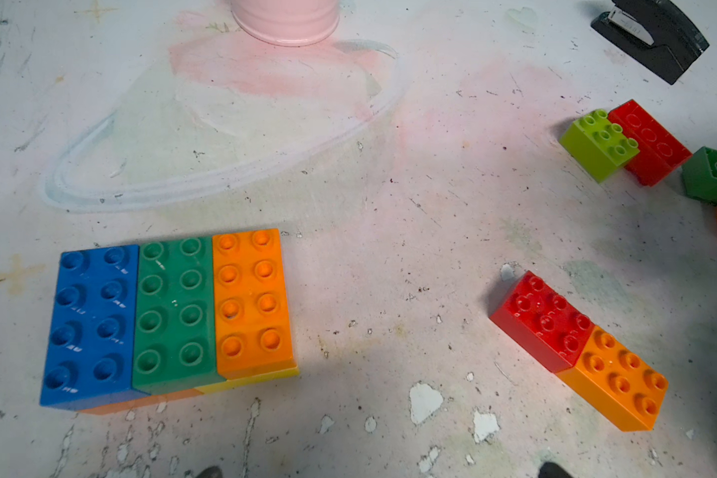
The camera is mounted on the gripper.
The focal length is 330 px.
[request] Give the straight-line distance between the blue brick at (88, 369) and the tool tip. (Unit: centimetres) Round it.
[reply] about 13 centimetres
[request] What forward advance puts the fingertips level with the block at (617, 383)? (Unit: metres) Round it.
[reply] about 0.07 metres
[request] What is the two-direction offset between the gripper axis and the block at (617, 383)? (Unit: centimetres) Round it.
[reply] right by 13 centimetres / down by 4 centimetres
